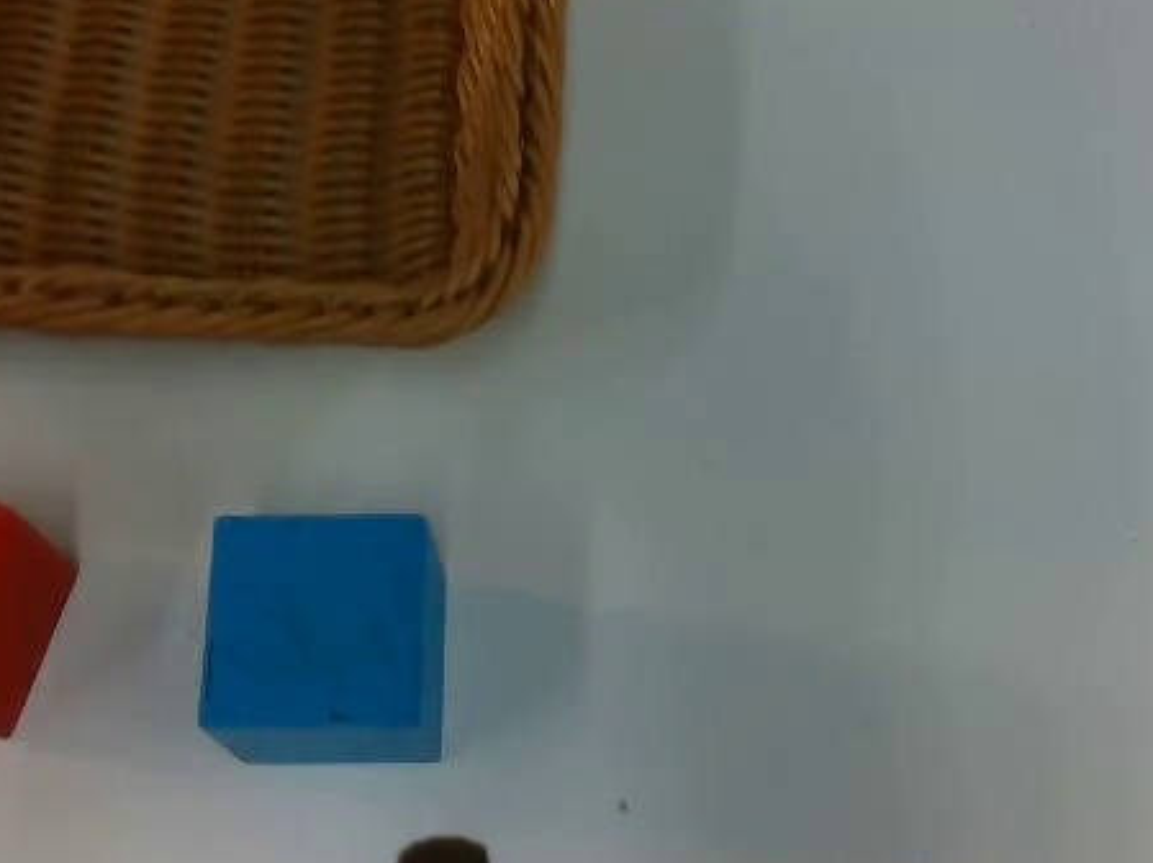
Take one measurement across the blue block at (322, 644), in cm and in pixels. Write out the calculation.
Physical span ≈ 5.9 cm
Opposite edges: (322, 517), (322, 761)
Apparent span = 761 − 517 = 244 px
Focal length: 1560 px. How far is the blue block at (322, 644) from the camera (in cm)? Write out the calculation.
Depth = focal length × physical span / apparent span = 1560 × 5.9 / 244 = 37.7 cm
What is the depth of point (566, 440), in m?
0.417
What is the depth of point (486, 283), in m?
0.366
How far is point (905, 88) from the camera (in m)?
0.451
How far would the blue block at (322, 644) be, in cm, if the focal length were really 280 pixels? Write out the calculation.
Depth = focal length × physical span / apparent span = 280 × 5.9 / 244 = 6.8 cm
